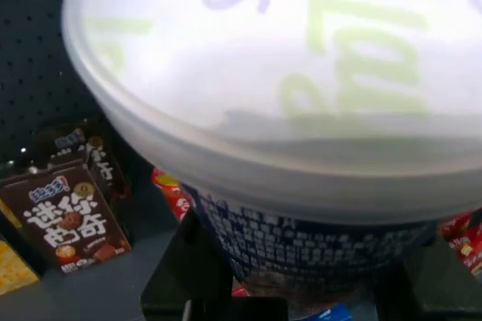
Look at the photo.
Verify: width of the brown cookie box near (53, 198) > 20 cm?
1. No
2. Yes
1.
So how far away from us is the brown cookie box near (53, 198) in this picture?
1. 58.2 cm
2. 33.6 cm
2.
